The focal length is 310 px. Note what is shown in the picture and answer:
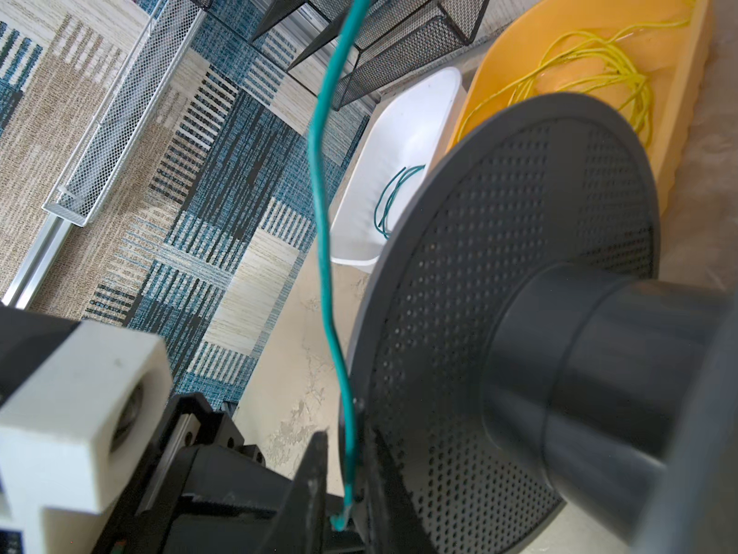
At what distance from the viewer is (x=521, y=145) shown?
110 millimetres

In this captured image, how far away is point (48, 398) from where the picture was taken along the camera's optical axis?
0.061m

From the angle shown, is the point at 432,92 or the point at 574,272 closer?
the point at 574,272

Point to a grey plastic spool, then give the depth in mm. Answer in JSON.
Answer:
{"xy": [531, 240], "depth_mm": 121}

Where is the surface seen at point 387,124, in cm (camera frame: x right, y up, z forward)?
(2.7, 21.8, 47.7)

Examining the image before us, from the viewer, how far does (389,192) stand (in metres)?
0.485

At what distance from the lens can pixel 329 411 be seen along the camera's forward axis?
39.7cm

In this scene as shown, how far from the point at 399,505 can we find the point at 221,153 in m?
0.666

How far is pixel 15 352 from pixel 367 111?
779 mm

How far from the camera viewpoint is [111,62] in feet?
1.584

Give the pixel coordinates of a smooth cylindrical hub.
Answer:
(602, 374)

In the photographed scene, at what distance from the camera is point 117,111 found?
0.470 meters

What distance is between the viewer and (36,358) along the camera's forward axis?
0.066 meters

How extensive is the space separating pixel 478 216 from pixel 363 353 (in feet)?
0.186

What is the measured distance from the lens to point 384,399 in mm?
98

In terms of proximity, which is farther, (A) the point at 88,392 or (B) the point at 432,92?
(B) the point at 432,92

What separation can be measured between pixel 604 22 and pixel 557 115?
0.874 feet

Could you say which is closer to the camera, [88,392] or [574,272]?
[88,392]

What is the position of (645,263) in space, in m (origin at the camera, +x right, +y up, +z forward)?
(0.137, 0.006, 0.166)
